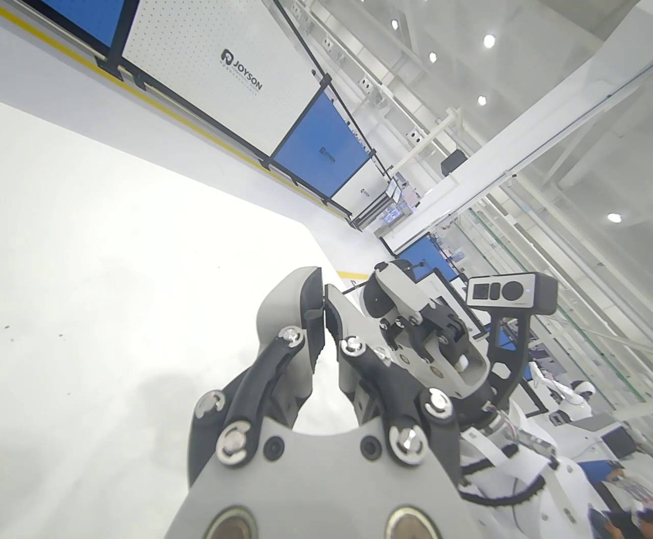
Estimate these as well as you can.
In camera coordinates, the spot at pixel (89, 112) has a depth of 1.15 meters.
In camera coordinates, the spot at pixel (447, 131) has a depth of 4.11 meters.
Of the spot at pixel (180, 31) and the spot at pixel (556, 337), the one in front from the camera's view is the spot at pixel (180, 31).
